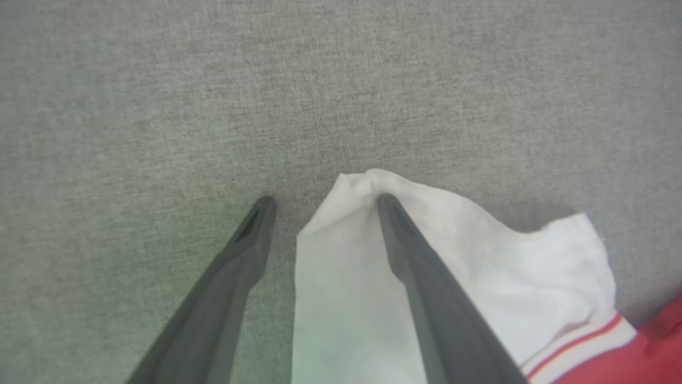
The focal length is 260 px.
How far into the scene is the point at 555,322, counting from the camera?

11.3 centimetres from the camera.

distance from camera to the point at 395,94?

I'd estimate 10.8 centimetres.

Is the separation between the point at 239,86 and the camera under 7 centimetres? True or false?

false

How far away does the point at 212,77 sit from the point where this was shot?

9.9 centimetres.

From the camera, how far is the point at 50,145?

Estimated at 9.3 centimetres.

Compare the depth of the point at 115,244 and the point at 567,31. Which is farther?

The point at 567,31 is farther.

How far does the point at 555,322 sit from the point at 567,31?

Around 13.4 centimetres.

